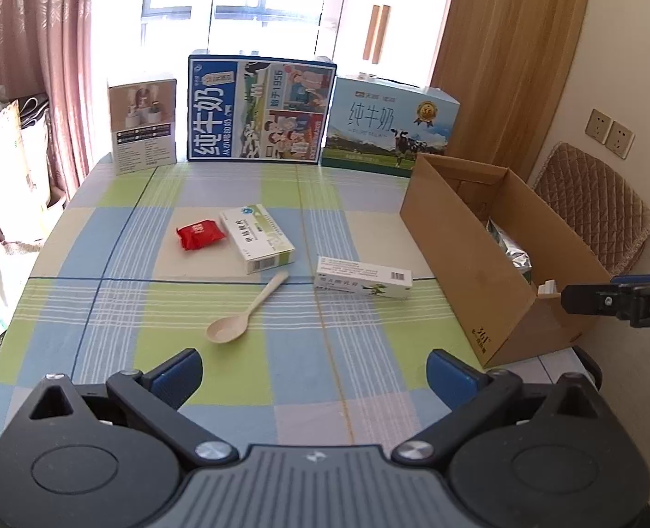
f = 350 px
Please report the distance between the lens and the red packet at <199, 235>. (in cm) Close to 45.5 centimetres.
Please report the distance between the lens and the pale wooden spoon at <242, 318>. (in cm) Close to 38.5 centimetres.
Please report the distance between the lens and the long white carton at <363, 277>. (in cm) Close to 42.7 centimetres.
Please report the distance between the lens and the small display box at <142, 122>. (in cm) Close to 53.7 centimetres.
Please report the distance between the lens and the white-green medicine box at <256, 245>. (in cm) Close to 45.4 centimetres.
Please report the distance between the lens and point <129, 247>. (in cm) Close to 43.9 centimetres.
